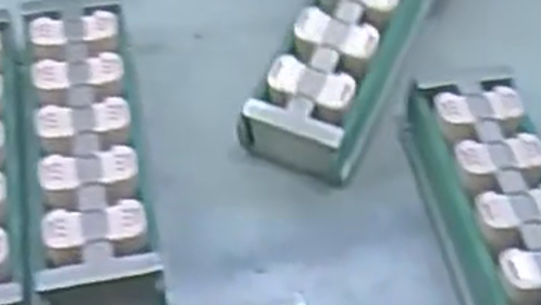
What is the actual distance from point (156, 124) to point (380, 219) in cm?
13.6

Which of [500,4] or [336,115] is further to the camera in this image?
[500,4]

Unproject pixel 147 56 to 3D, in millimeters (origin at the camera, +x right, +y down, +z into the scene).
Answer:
(-72, -57, 583)

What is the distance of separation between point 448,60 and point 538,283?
196mm

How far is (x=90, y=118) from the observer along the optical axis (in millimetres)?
489

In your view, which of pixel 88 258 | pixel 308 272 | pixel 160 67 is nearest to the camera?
pixel 88 258

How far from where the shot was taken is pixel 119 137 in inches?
18.97

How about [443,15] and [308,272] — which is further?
[443,15]

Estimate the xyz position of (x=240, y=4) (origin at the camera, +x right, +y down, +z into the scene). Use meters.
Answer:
(-0.019, -0.093, 0.614)

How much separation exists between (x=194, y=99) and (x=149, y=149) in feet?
0.150

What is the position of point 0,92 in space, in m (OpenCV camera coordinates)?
(-0.136, -0.031, 0.502)

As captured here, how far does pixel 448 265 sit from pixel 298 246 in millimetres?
76

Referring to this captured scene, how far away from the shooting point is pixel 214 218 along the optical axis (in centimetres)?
50.5

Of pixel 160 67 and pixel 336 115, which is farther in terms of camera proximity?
pixel 160 67

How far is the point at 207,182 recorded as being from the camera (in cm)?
52.2

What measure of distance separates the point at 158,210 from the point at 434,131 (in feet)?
0.483

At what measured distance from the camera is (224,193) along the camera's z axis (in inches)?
20.37

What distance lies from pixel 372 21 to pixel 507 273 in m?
0.162

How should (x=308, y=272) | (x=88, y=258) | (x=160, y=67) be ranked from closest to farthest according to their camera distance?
(x=88, y=258)
(x=308, y=272)
(x=160, y=67)

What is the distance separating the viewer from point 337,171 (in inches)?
19.54

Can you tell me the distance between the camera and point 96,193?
457 mm

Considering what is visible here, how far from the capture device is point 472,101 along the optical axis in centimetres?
50.1

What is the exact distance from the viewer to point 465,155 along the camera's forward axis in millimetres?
472
